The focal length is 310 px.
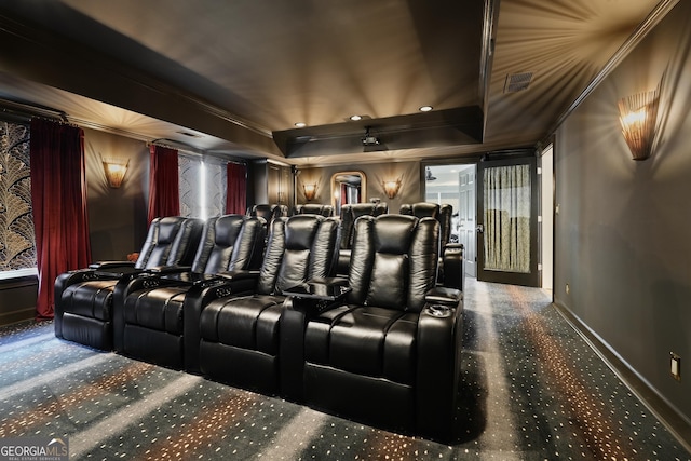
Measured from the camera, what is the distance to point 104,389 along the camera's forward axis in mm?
2084

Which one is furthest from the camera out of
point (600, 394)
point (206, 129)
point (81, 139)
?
point (206, 129)

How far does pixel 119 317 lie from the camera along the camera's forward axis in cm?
259

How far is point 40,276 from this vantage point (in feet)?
11.3

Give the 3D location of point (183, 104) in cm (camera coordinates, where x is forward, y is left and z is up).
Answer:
(400, 211, 164)

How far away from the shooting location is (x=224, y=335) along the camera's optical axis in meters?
2.13

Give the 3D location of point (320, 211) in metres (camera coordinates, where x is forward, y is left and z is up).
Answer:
(5.59, 0.46, 0.35)

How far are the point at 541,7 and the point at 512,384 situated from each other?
233 cm

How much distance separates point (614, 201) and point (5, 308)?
593 centimetres

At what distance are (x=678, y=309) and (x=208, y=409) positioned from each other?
271 centimetres

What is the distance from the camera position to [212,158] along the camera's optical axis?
5645mm

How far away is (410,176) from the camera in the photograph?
6391mm

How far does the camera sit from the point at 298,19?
95.4 inches

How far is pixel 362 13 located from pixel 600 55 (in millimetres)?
1801

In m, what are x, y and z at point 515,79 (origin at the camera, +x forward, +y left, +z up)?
(2.60, -1.43, 1.27)

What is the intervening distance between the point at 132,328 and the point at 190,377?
718 mm

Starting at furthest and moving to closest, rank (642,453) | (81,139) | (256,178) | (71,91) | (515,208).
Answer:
(256,178)
(515,208)
(81,139)
(71,91)
(642,453)

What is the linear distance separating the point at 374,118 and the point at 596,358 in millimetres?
4091

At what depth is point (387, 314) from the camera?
2020 millimetres

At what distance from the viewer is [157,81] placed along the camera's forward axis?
3.56m

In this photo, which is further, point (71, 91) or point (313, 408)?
point (71, 91)

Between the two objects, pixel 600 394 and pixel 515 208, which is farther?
pixel 515 208
